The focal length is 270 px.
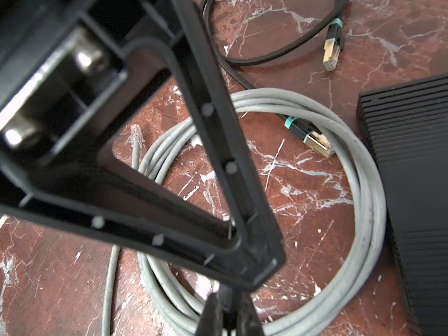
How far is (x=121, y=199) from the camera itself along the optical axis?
0.244ft

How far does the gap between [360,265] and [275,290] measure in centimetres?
6.1

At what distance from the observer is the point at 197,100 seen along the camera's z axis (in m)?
0.061

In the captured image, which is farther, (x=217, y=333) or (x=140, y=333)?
(x=140, y=333)

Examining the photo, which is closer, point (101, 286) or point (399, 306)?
point (399, 306)

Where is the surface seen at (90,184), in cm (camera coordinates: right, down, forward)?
(-3.7, 0.4, 7.4)

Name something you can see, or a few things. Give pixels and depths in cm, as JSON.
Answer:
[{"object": "small black plug", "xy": [226, 300], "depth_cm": 8.8}]

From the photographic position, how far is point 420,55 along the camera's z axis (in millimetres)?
203

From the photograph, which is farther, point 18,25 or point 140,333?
point 140,333

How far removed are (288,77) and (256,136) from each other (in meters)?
0.060

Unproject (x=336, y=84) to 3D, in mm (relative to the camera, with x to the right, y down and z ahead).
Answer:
(95, -67, 221)

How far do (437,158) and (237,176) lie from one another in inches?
5.85

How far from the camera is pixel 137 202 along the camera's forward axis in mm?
78

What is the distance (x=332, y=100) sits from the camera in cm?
21.8

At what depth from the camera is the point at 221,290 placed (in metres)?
0.092

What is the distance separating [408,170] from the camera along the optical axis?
0.523ft

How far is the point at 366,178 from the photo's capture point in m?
0.168

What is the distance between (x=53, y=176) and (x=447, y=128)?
0.655 ft
